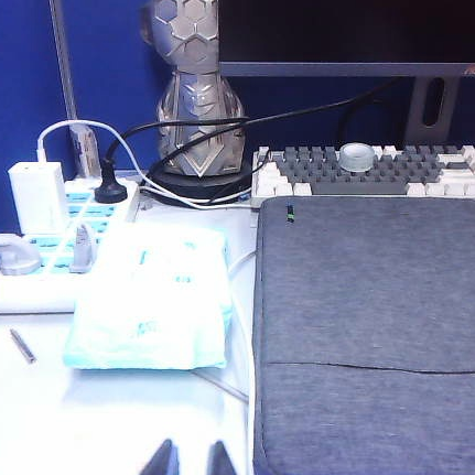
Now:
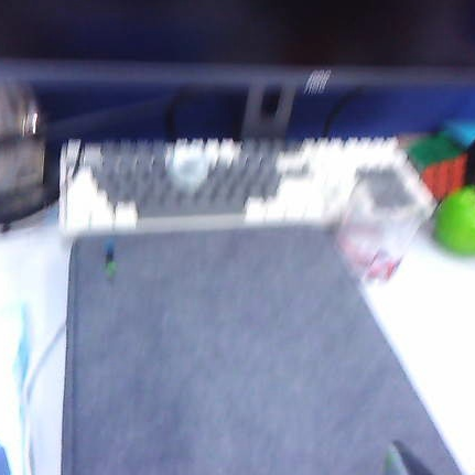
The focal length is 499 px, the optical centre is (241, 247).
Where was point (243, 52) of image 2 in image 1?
[406, 50]
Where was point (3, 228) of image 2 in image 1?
[209, 202]
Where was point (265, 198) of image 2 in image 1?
[424, 184]
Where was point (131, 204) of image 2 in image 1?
[307, 185]
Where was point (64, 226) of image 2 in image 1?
[254, 196]
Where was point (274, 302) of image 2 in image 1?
[433, 245]
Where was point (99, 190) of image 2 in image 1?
[282, 175]
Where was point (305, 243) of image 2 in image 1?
[465, 212]
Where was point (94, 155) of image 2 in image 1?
[278, 155]
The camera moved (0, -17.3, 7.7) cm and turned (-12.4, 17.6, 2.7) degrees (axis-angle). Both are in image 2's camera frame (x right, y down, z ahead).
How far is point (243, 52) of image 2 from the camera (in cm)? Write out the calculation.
Match in image 1: (406, 50)
Lens distortion: small
Corrected for the turn = (406, 50) rotated by (12.4, -17.6, -2.7) degrees = (244, -79)
Parallax in y = -79 - 52 = -131 px
Pixels from centre = -79 - 247 = -326 px
Depth = (focal length * move down - pixels from centre * move ahead) / parallax = (499 * (-17.3) - (-326) * 7.7) / (-131) = (-8632.7 - (-2510.2)) / (-131) = -6122.5 / (-131) = 46.7 cm
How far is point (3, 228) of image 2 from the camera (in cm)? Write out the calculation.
Match in image 1: (209, 202)
Lens distortion: small
Corrected for the turn = (209, 202) rotated by (12.4, -17.6, -2.7) degrees = (36, 86)
Parallax in y = 86 - 228 = -142 px
Pixels from centre = 86 - 247 = -161 px
Depth = (focal length * move down - pixels from centre * move ahead) / parallax = (499 * (-17.3) - (-161) * 7.7) / (-142) = (-8632.7 - (-1239.7)) / (-142) = -7393 / (-142) = 52.1 cm
